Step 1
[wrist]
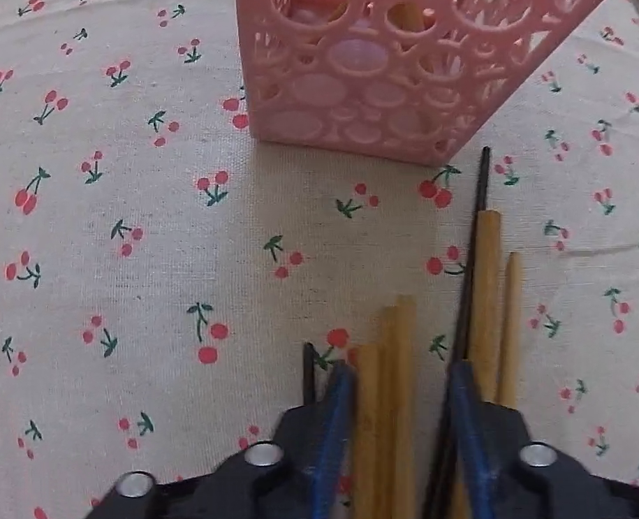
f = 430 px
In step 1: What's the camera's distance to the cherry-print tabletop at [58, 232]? 12.0 centimeters
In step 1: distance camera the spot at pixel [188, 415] 11.2 centimeters
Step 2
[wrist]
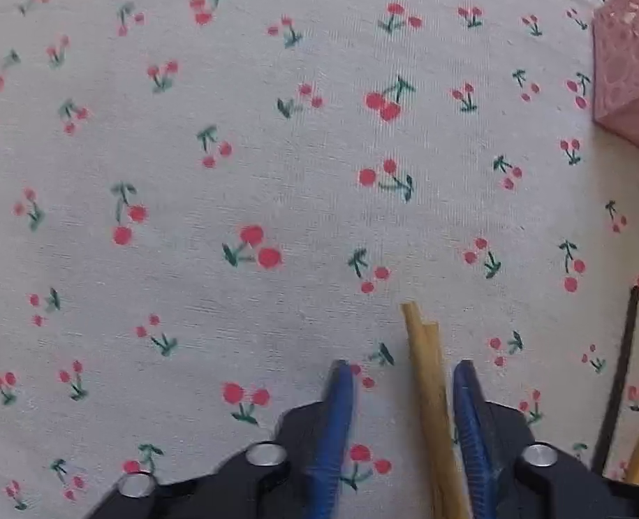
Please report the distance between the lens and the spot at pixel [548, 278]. 13.4 centimeters
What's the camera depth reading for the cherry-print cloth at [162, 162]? 12.4 centimeters
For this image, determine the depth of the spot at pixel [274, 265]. 12.5 centimeters
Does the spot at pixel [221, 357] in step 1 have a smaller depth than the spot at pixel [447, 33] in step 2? yes
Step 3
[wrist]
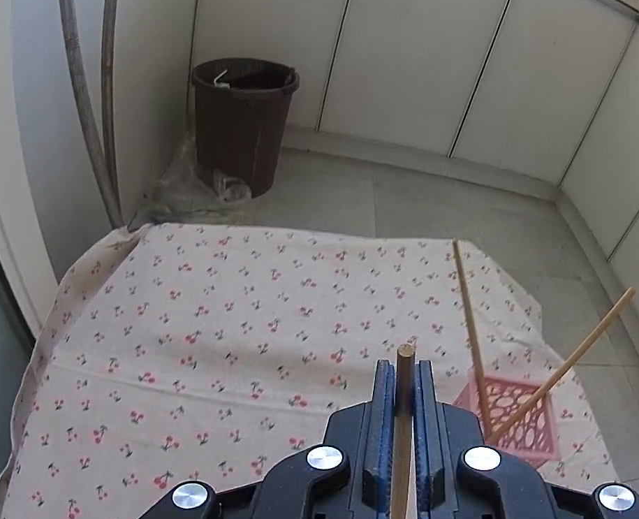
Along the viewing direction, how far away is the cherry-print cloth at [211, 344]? 42.2 centimeters
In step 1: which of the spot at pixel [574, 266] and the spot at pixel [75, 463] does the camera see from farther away the spot at pixel [574, 266]
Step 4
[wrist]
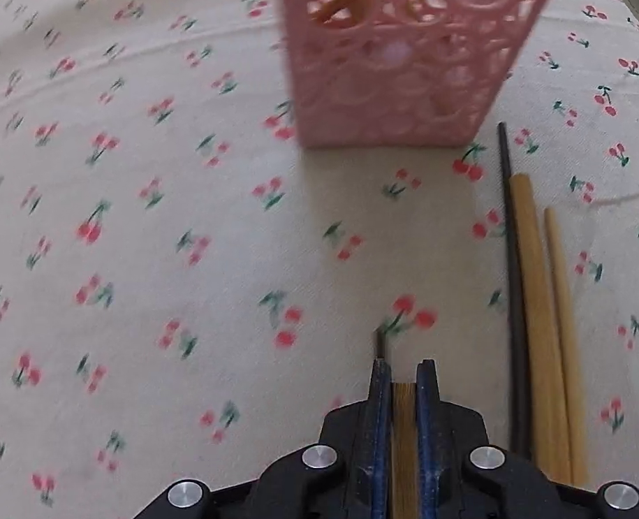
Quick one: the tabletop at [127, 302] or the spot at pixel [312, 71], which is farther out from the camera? the tabletop at [127, 302]
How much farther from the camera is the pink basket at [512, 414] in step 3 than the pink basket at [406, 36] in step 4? 21.5 centimeters
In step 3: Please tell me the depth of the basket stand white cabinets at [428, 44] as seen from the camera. 100.2 centimeters
